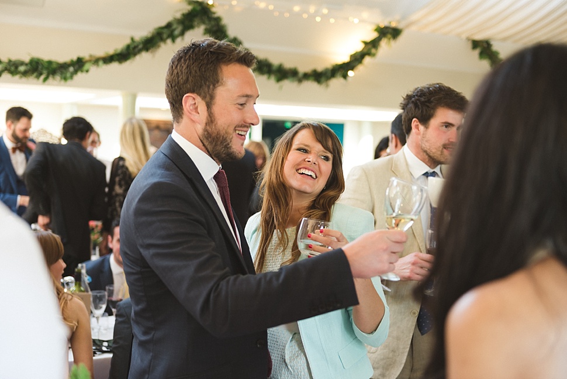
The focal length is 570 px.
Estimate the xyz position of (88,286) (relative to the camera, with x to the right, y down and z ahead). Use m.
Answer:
(-1.08, 0.54, 3.16)

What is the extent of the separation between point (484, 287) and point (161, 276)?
773 mm

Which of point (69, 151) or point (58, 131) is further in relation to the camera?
point (58, 131)

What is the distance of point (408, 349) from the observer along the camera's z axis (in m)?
2.52

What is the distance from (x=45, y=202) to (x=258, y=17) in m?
3.37

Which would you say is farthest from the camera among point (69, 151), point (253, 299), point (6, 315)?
point (69, 151)

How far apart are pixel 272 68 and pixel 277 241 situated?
488 centimetres

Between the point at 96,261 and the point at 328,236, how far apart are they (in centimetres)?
240

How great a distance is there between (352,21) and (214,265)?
19.6ft

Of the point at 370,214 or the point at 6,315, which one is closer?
the point at 6,315

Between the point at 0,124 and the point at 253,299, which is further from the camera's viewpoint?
the point at 0,124

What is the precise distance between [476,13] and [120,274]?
4887 mm

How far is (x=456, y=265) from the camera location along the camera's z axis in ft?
2.87

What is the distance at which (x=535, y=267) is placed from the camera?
817 millimetres

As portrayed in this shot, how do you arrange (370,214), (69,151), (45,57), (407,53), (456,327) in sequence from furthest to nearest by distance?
(407,53) > (45,57) > (69,151) > (370,214) > (456,327)

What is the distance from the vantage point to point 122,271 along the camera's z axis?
3.50 meters

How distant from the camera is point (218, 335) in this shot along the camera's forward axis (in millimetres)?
1281

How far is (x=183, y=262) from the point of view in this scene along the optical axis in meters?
1.30

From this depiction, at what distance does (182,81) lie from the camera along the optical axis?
163 cm

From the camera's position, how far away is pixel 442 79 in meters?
8.14

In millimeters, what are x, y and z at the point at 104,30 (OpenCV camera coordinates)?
(-2034, -1801, 6465)

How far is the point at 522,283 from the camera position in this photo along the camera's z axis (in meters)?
0.81

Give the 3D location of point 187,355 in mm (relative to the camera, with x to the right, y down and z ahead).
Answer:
(-239, 414, 1423)
